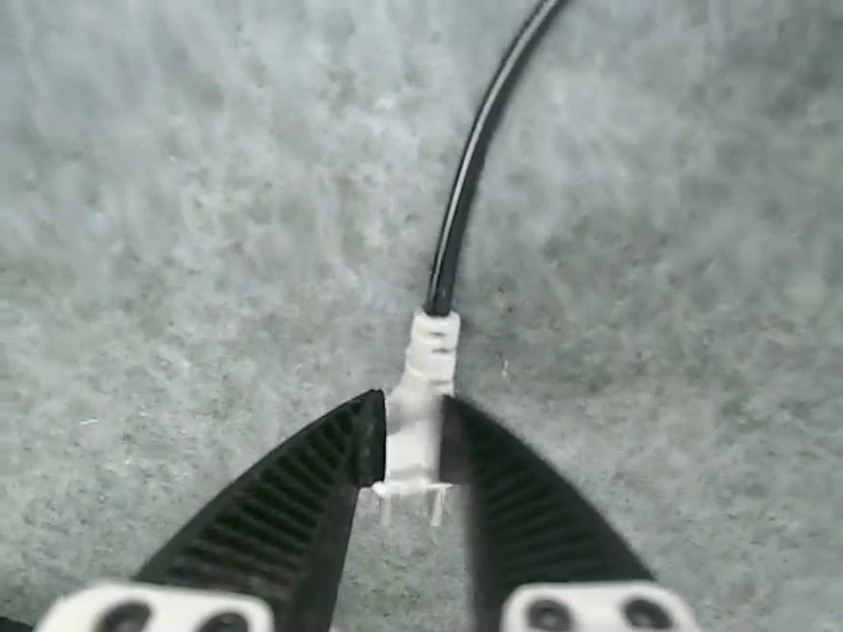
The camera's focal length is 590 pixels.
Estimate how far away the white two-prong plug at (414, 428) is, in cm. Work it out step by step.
Physical size ~ 4.0 cm
Opposite edges: (411, 495), (422, 310)
Size in pixels = sqrt((422 - 411)**2 + (495 - 310)**2) = 185 px
Depth = focal length * physical size / size in pixels = 590 * 4.0 / 185 = 12.8 cm
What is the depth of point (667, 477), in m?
0.142
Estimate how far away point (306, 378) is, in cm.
13.1
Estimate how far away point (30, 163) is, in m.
0.108
